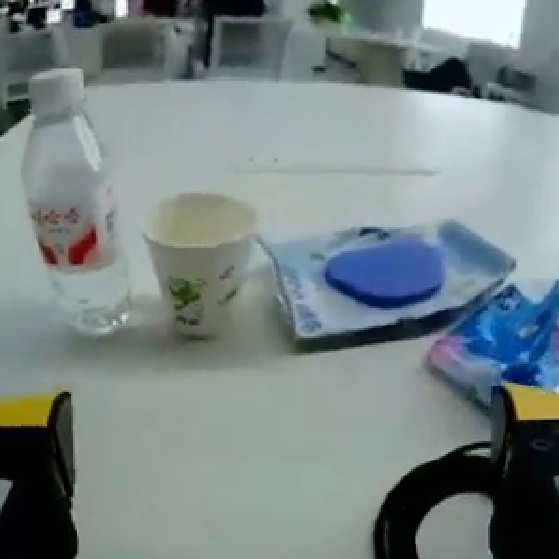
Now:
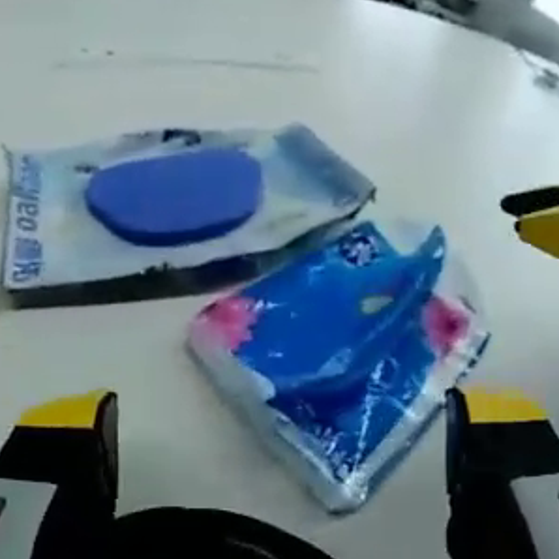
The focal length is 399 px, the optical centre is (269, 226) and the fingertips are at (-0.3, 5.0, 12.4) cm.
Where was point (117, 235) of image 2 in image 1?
[359, 300]
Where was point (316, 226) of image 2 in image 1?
[484, 288]
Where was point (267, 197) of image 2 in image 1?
[448, 272]
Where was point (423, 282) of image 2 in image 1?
[554, 317]
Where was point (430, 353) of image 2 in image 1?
out of view
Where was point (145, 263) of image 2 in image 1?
[391, 317]
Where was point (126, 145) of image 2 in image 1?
[339, 239]
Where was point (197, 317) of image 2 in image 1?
[432, 350]
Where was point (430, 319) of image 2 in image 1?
[558, 341]
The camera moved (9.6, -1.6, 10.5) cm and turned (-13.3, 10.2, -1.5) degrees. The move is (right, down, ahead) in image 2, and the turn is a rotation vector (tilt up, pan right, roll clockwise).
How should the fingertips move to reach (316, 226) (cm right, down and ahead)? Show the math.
In image 1: (484, 288)
Lens distortion: too large to triangulate
Depth by eye ≈ 21.7 cm
Right of the camera = (x − centre x) × depth ÷ focal length = (316 − 269) × 21.7 ÷ 399 = 2.6 cm
Down from the camera = (y − centre y) × depth ÷ focal length = (226 − 226) × 21.7 ÷ 399 = 0.0 cm
From the fingertips = (right, down, depth) − fingertips = (2.6, 0.0, 21.7) − (-0.3, 5.0, 12.4) = (2.9, -5.0, 9.3) cm
If I closed now, would that point be between the fingertips? no
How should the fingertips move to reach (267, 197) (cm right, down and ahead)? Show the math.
In image 1: (448, 272)
Lens distortion: too large to triangulate
Depth by eye ≈ 24.3 cm
Right of the camera = (x − centre x) × depth ÷ focal length = (267 − 269) × 24.3 ÷ 399 = -0.1 cm
Down from the camera = (y − centre y) × depth ÷ focal length = (197 − 226) × 24.3 ÷ 399 = -1.8 cm
From the fingertips = (right, down, depth) − fingertips = (-0.1, -1.8, 24.3) − (-0.3, 5.0, 12.4) = (0.2, -6.8, 11.9) cm
If I closed now, would that point be between the fingertips? no
